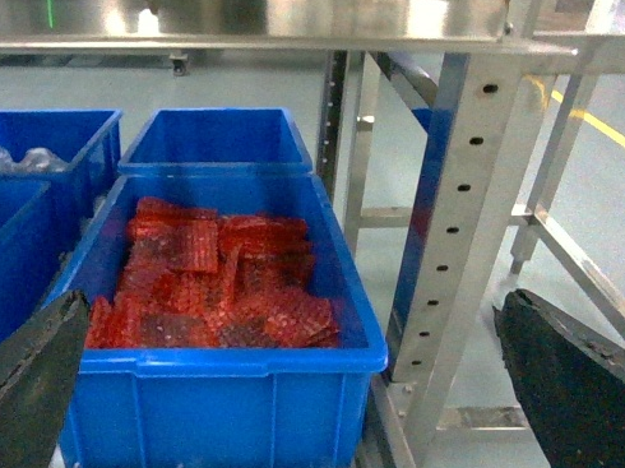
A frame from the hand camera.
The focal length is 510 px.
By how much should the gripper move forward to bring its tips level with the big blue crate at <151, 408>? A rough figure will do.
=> 24 cm.
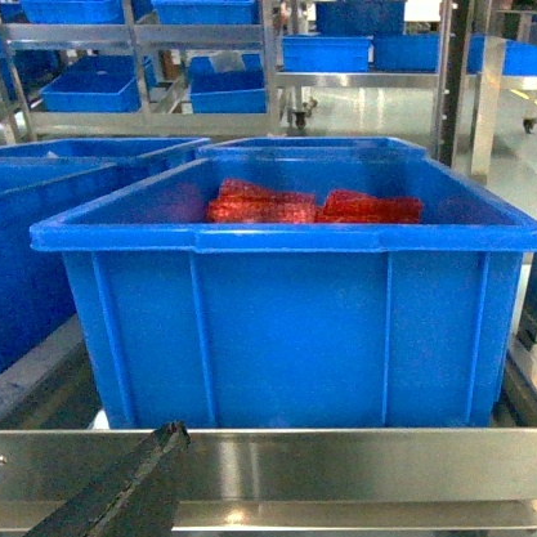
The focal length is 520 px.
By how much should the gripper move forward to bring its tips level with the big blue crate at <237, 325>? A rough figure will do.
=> 24 cm.
